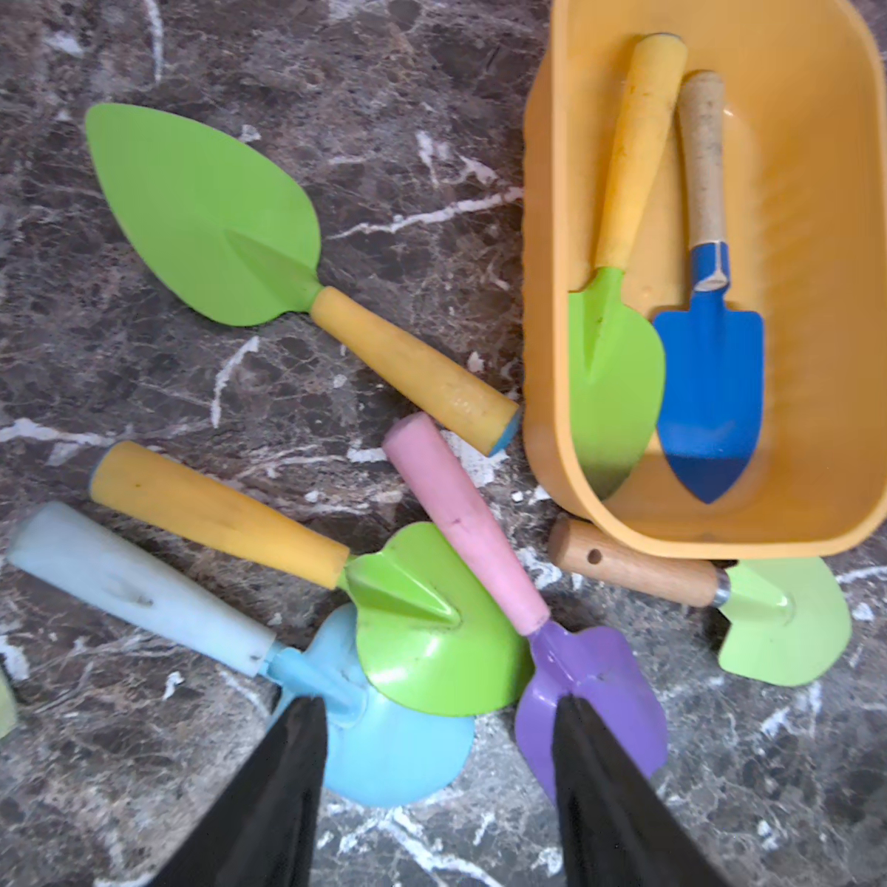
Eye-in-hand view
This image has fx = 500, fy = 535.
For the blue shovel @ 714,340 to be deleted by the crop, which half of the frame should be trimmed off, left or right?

right

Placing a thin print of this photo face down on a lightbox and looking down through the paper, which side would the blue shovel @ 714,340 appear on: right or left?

left

